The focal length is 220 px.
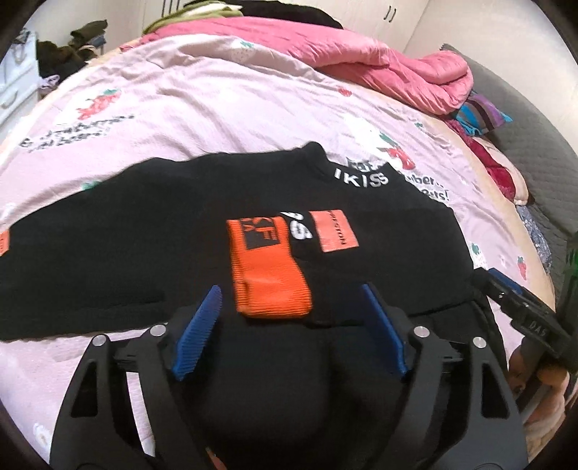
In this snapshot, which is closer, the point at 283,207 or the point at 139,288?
the point at 139,288

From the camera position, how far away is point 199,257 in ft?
0.52

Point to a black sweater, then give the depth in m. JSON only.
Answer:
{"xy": [151, 234], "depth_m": 0.155}

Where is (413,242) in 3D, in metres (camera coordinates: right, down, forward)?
(0.155, 0.016, 0.246)

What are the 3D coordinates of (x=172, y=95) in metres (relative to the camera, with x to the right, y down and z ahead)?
(-0.192, -0.222, 0.281)

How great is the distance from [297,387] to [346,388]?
0.128 feet

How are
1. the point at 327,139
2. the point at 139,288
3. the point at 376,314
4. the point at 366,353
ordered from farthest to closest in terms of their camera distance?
the point at 327,139 → the point at 366,353 → the point at 139,288 → the point at 376,314

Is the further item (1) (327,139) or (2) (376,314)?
(1) (327,139)

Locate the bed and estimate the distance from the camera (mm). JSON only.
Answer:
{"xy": [216, 97], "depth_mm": 304}

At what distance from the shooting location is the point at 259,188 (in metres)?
0.22

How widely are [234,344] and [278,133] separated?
0.28 meters

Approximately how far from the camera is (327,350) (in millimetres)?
150

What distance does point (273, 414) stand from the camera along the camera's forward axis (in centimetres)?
10.7

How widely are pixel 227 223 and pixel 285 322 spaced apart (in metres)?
0.09

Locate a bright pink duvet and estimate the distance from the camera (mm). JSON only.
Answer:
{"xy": [379, 65], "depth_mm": 688}

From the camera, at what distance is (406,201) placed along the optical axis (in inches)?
11.32

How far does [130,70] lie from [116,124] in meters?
0.23

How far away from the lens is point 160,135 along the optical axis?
226 millimetres

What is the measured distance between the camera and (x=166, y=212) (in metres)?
0.17

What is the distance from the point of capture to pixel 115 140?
0.674ft
